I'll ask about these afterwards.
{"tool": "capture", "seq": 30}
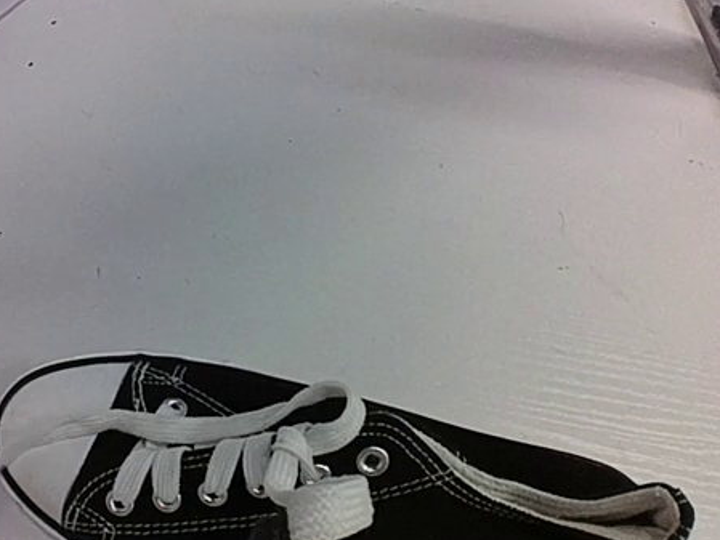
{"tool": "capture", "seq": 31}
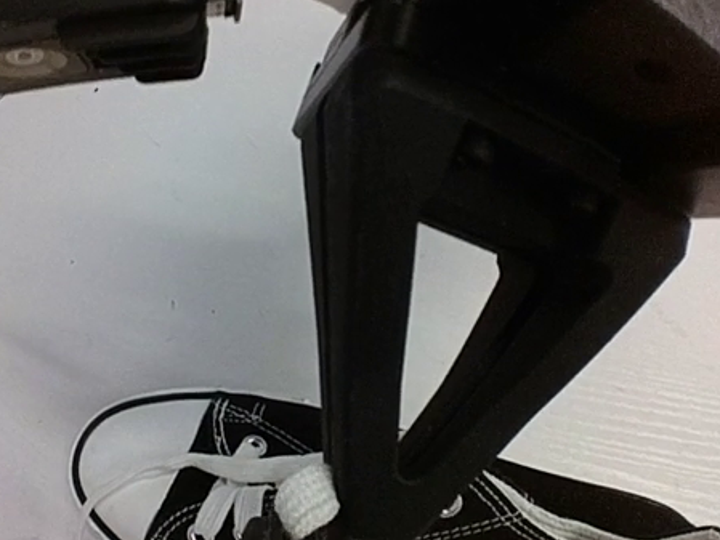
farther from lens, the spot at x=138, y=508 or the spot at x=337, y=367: The spot at x=138, y=508
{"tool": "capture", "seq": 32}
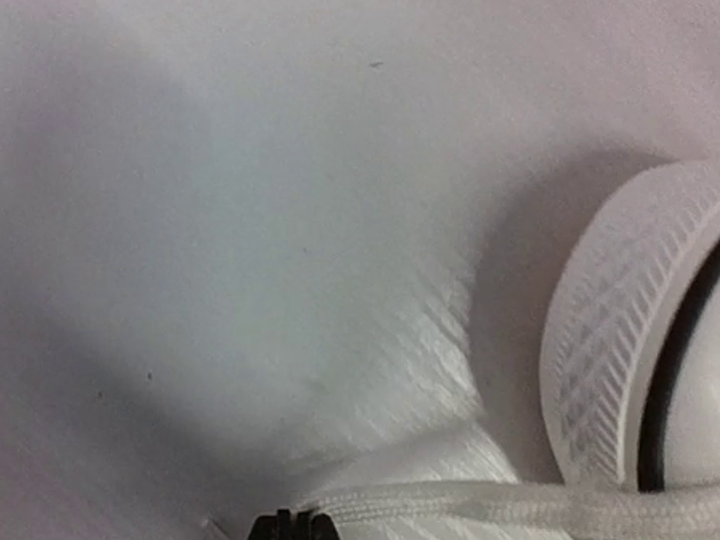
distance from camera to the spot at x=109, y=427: 0.096m
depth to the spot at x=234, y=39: 0.099m
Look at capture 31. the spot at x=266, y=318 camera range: 0.271m
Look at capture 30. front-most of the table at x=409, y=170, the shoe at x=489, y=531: The shoe
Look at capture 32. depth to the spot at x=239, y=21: 0.099m
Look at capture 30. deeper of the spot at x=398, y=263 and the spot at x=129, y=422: The spot at x=398, y=263
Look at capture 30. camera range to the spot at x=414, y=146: 0.316m
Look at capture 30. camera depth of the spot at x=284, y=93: 0.348m
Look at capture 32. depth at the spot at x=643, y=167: 0.108m
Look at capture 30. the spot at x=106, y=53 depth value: 0.390m
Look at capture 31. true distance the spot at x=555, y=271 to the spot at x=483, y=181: 0.023m
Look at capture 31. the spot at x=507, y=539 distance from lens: 0.158m
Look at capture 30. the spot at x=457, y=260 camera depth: 0.267m
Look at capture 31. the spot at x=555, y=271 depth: 0.092m
